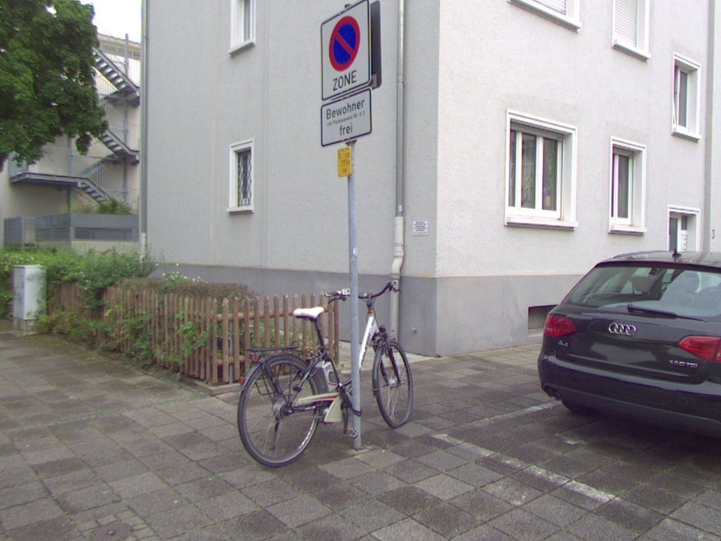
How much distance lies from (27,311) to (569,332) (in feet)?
28.0

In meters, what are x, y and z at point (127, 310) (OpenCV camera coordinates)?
(-2.85, 0.47, 7.60)

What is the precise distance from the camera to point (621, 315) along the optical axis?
4443 millimetres

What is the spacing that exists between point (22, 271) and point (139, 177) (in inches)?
264

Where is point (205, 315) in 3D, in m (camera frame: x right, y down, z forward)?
(-1.54, 0.43, 6.19)

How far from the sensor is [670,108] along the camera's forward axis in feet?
39.5

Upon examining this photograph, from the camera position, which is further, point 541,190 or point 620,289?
point 541,190

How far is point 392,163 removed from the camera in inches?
340

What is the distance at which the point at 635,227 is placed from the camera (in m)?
11.2

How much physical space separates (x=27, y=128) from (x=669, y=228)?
1587 cm

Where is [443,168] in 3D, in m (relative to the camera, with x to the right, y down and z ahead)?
(1.08, -1.28, 8.04)

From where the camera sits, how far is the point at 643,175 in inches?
455

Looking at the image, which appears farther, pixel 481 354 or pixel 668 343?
pixel 481 354

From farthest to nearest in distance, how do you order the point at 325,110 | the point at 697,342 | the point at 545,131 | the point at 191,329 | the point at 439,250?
the point at 545,131, the point at 439,250, the point at 191,329, the point at 325,110, the point at 697,342

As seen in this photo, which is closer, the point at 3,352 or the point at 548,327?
the point at 548,327

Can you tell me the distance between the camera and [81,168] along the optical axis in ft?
99.1

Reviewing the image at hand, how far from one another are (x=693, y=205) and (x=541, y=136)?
540 cm

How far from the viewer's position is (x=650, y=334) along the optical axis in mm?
4283

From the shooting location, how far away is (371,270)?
29.5ft

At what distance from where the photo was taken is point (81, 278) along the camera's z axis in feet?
28.3

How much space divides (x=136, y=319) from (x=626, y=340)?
525 cm

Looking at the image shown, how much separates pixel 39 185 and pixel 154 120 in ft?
55.7

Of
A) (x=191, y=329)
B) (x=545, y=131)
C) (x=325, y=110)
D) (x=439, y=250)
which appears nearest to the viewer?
(x=325, y=110)
